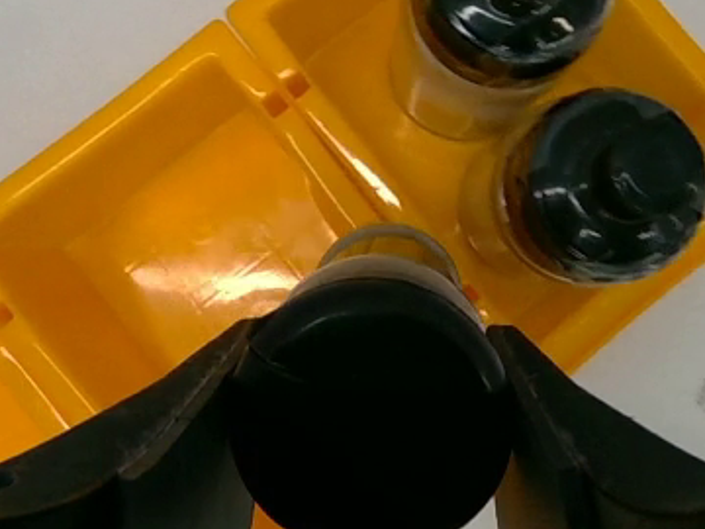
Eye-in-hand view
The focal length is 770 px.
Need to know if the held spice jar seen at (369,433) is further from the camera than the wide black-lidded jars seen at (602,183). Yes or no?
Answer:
No.
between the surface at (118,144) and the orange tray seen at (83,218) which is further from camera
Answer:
The orange tray seen at (83,218).
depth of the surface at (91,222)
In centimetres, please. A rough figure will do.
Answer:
32 cm.
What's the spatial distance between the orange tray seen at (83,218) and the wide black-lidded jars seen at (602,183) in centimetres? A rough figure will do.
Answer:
20 cm.
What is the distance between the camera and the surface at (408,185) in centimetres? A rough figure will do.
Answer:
32 cm.
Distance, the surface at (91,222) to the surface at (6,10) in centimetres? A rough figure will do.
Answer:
10 cm.
